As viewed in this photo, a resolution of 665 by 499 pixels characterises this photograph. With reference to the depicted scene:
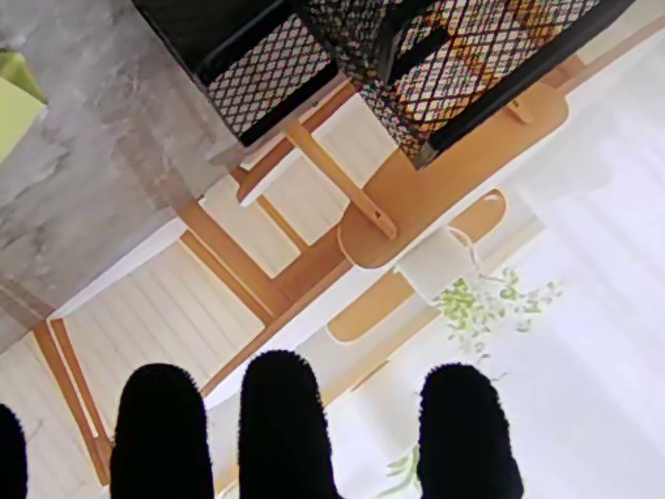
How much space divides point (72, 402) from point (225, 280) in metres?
0.142

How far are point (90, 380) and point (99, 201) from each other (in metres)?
0.188

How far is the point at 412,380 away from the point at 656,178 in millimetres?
205

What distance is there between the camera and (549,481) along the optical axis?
1.418 ft

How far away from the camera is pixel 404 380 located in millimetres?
468

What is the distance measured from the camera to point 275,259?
50.6 cm

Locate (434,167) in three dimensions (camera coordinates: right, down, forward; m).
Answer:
(0.069, -0.054, 0.490)

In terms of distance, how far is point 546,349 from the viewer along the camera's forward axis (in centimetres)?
45.0

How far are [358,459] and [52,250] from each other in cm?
23.2

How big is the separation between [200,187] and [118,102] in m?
0.206

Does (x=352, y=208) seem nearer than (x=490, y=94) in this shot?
No

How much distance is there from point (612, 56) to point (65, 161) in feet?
1.200

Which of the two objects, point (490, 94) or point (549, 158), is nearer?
point (490, 94)

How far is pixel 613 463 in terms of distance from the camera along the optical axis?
16.89 inches

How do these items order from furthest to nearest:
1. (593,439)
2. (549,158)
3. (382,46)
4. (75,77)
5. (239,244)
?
(239,244)
(549,158)
(593,439)
(75,77)
(382,46)

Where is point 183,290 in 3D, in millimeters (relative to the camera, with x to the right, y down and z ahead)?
(-108, 31, 515)

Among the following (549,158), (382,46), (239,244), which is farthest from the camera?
(239,244)

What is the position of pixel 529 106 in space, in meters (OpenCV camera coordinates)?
(0.132, -0.094, 0.491)

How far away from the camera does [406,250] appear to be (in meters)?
0.482

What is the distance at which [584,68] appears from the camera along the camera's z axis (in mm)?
494

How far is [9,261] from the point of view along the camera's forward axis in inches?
14.26

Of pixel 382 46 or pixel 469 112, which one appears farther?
pixel 469 112

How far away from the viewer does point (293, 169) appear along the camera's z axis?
0.516 metres
